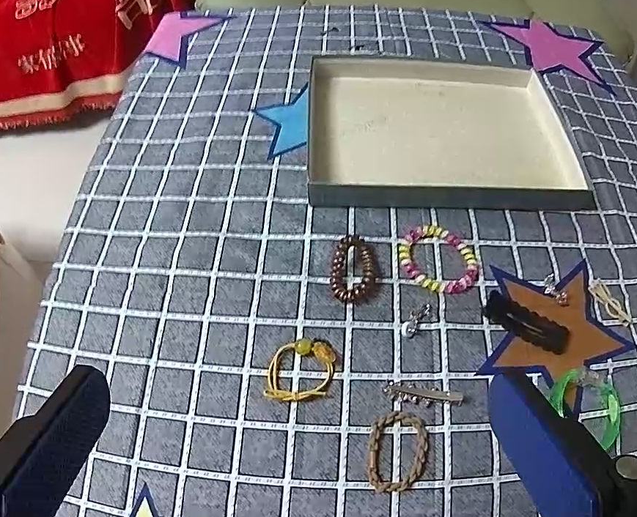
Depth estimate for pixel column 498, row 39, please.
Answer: 59.5 centimetres
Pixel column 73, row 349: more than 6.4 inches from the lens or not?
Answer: Yep
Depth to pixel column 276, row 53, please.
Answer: 56.8 centimetres
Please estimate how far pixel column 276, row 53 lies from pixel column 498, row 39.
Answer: 34.1 centimetres
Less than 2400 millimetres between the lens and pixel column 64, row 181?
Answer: Yep
